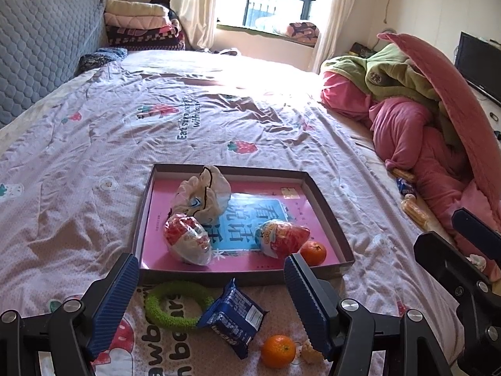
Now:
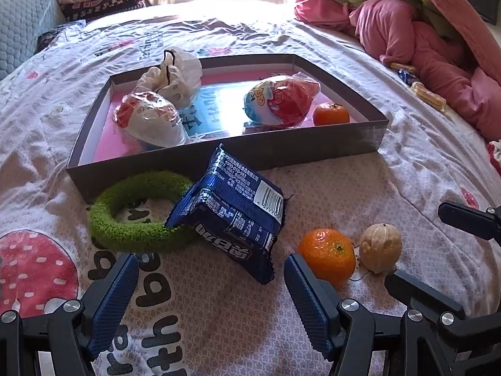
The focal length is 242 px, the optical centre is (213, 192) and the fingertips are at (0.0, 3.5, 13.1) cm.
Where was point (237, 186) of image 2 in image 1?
[238, 309]
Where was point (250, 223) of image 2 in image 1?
[241, 331]
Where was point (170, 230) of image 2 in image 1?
[198, 327]
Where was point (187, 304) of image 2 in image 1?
[197, 362]
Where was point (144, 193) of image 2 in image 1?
[180, 293]
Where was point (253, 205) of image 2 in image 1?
[244, 321]
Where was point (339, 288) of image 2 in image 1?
[282, 368]
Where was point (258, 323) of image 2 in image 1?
out of view
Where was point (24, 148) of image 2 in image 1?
[80, 217]
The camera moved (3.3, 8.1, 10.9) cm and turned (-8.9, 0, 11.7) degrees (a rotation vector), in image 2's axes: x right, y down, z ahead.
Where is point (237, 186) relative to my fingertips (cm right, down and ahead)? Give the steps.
In image 1: (238, 309)
Lens distortion: too large to triangulate
Depth: about 13.8 cm
Right of the camera = (x - centre x) * depth / focal length = (237 - 213) * 13.8 / 242 = 1.4 cm
Down from the camera = (y - centre y) * depth / focal length = (186 - 192) * 13.8 / 242 = -0.3 cm
Offset = (right, down, depth) - fingertips = (1.4, -0.3, 13.8) - (0.0, 3.5, 13.1) = (1.4, -3.8, 0.7) cm
Between the fingers? no
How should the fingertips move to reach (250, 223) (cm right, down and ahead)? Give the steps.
In image 1: (241, 331)
Lens distortion: too large to triangulate
Depth: about 12.6 cm
Right of the camera = (x - centre x) * depth / focal length = (250 - 213) * 12.6 / 242 = 1.9 cm
Down from the camera = (y - centre y) * depth / focal length = (223 - 192) * 12.6 / 242 = 1.6 cm
Offset = (right, down, depth) - fingertips = (1.9, 1.6, 12.6) - (0.0, 3.5, 13.1) = (1.9, -1.9, -0.5) cm
Between the fingers? no
